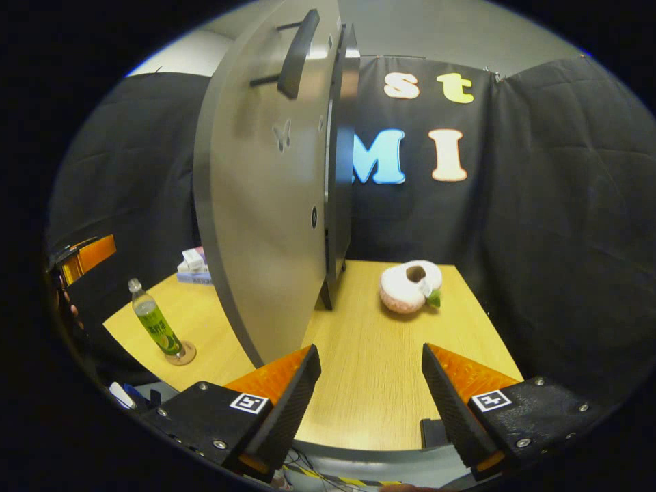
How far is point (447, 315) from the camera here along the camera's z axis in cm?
49.5

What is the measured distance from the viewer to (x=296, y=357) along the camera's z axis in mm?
129

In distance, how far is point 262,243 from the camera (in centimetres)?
20.3

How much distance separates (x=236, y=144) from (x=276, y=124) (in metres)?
0.077

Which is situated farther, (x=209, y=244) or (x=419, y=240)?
(x=419, y=240)

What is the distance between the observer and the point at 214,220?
0.130 metres

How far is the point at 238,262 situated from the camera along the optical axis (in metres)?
0.162

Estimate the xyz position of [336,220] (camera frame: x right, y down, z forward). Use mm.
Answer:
(19, -68, 513)

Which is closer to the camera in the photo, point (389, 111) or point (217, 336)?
point (217, 336)

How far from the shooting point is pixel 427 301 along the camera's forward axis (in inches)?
20.56

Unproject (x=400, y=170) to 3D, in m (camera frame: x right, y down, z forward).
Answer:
(0.302, -0.375, 0.857)

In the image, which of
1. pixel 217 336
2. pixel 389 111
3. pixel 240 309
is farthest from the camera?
pixel 389 111

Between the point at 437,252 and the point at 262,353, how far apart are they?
2.909 ft

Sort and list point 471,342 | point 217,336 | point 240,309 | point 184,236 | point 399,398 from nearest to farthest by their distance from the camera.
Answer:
point 240,309, point 399,398, point 471,342, point 217,336, point 184,236

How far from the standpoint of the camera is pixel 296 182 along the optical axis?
0.279m

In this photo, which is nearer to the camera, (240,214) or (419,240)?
(240,214)

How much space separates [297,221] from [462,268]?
2.851 feet

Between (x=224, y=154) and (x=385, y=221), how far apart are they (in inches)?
33.21

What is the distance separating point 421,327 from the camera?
0.467m

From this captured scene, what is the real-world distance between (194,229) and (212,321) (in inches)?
32.20

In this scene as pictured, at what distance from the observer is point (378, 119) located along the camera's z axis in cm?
85.0

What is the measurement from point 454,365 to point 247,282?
0.554ft

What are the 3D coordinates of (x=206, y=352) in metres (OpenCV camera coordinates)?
(-0.297, 0.269, 0.390)
